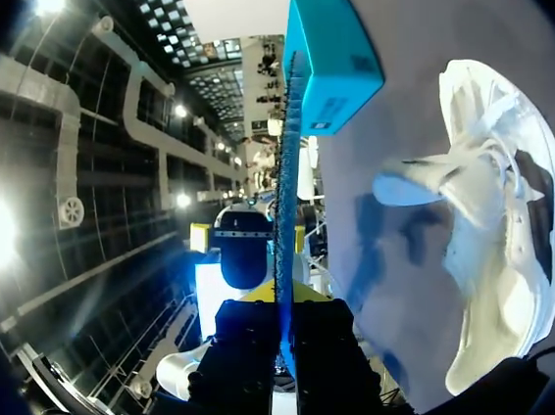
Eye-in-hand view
Q1. Which has the larger depth value, the spot at pixel 206,74 or the spot at pixel 380,221? Answer in JSON.
A1. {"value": "spot at pixel 206,74"}

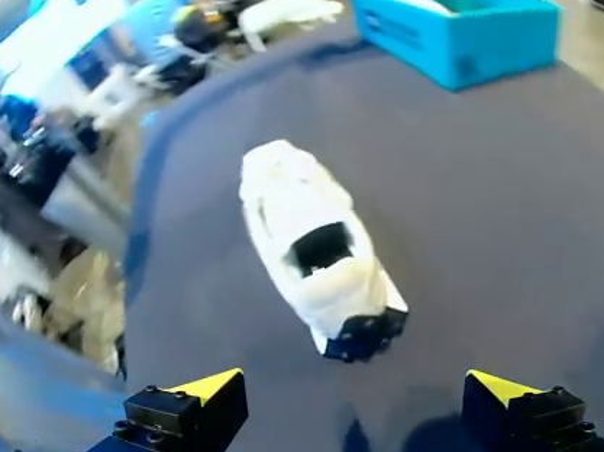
Q2. Which has the larger depth value, the spot at pixel 441,80 or the spot at pixel 235,296? Answer in JSON.
A2. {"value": "spot at pixel 441,80"}

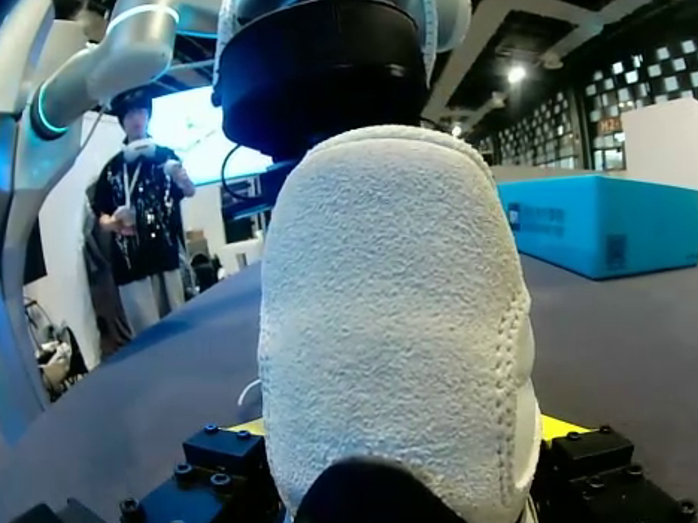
Q3. Which has the larger depth value, the spot at pixel 555,321 or the spot at pixel 208,310? Answer in JSON.
A3. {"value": "spot at pixel 208,310"}

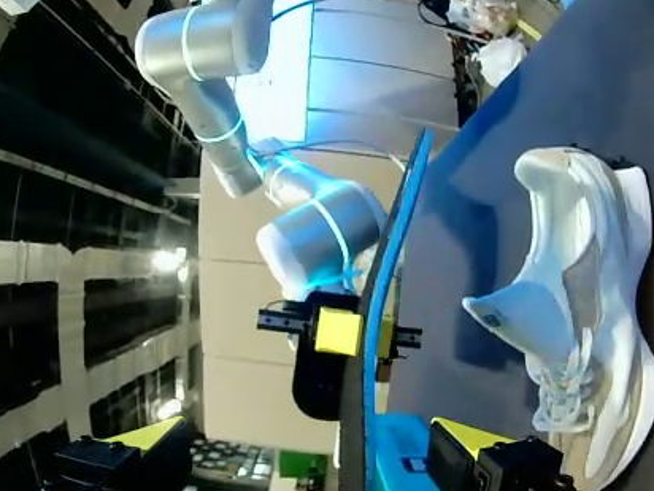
Q4. Which has the larger depth value, the spot at pixel 486,477 or the spot at pixel 327,142? Answer in JSON.
A4. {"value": "spot at pixel 327,142"}

